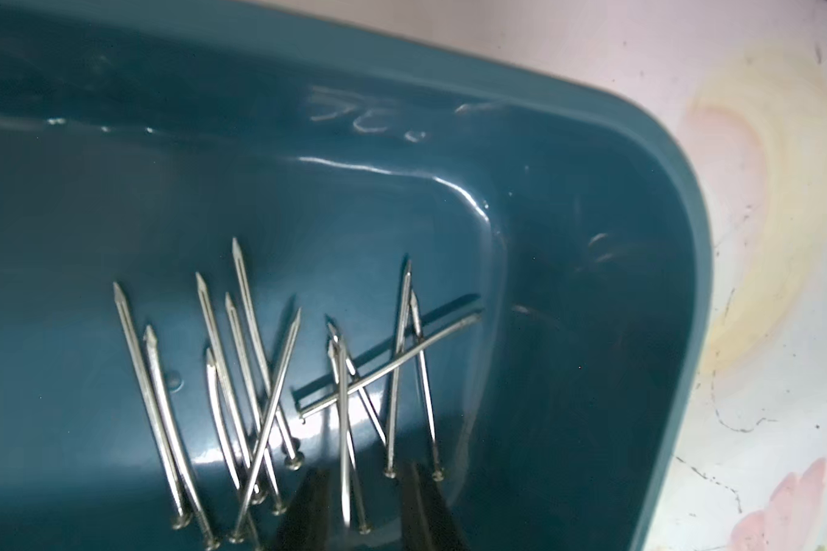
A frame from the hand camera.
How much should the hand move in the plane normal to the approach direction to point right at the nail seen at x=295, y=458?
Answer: Left: 23 mm and down: 29 mm.
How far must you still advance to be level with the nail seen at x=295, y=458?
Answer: ~31 mm.
